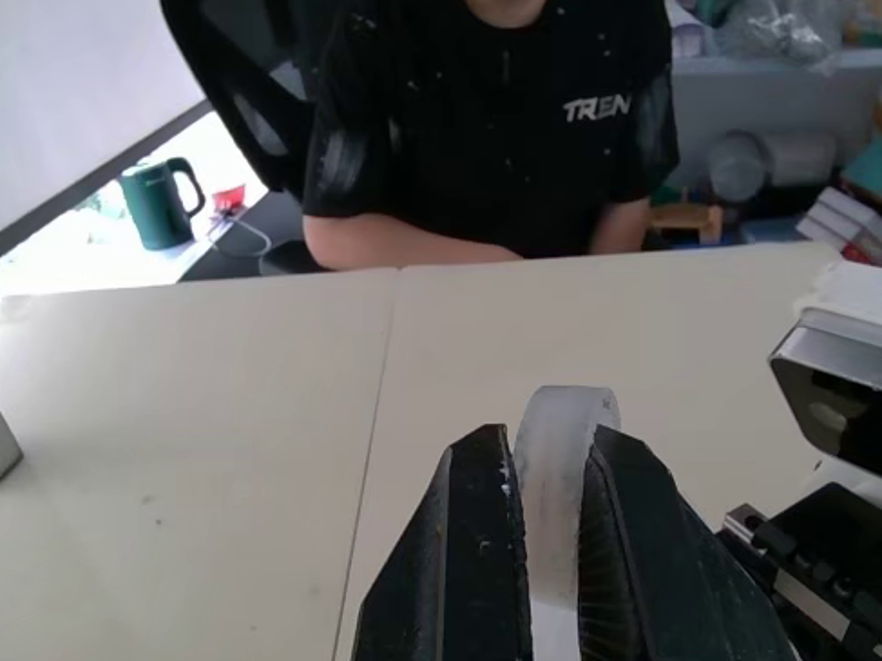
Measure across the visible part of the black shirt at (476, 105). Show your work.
Actual size ≈ 41.9 cm
Opposite edges: (317, 105), (671, 105)
Size in the image = 671 − 317 = 354 px
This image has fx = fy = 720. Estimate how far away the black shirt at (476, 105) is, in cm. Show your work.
Distance from the camera = focal length × actual size / size in the image = 720 × 41.9 / 354 = 85.2 cm
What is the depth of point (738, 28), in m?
1.272
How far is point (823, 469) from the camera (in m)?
0.189
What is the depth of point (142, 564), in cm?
37.9
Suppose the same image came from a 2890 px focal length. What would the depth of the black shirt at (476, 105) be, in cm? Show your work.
Distance from the camera = focal length × actual size / size in the image = 2890 × 41.9 / 354 = 342.1 cm
